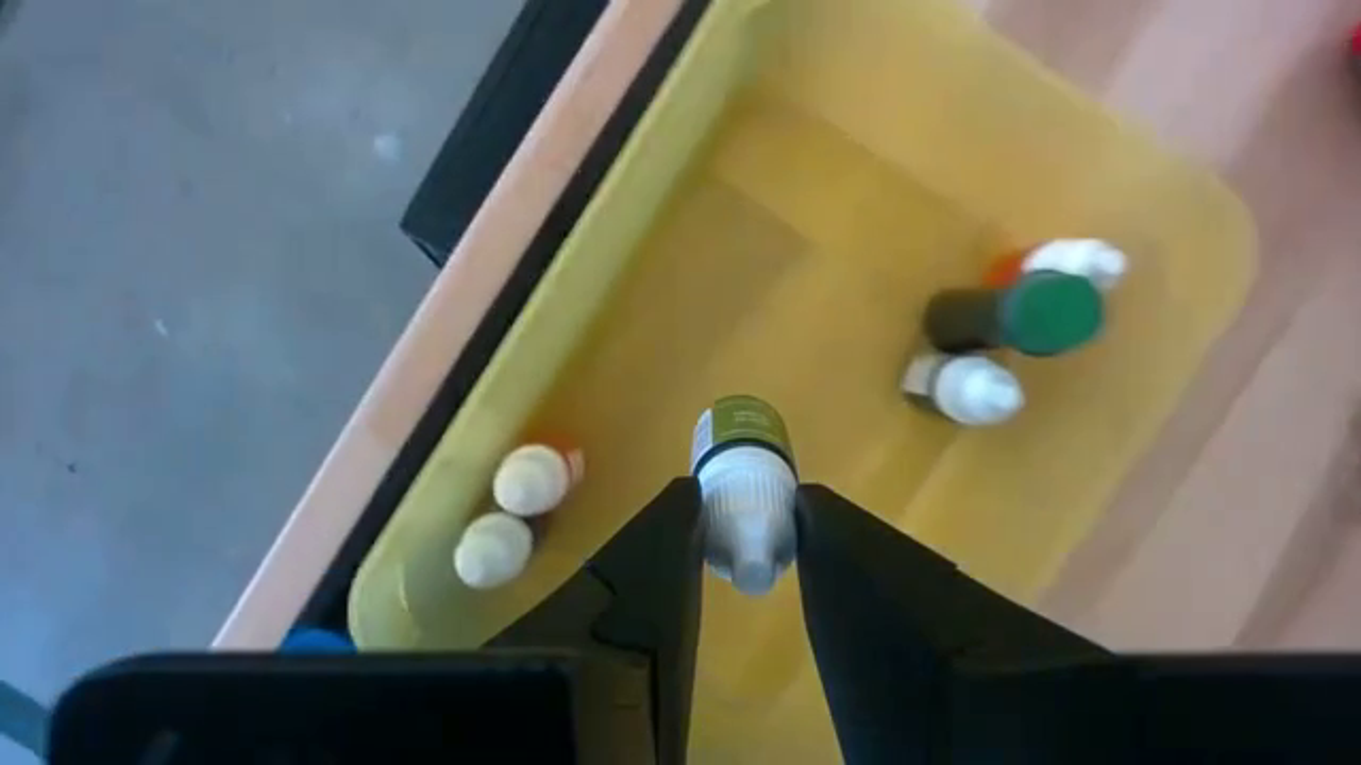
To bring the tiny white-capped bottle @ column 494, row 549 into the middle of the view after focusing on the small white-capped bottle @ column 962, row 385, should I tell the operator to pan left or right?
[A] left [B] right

[A]

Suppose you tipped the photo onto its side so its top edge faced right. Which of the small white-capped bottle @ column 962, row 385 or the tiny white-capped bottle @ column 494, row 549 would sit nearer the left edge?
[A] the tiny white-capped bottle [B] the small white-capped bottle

[A]

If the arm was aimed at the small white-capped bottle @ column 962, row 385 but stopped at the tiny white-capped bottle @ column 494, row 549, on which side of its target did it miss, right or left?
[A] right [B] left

[B]

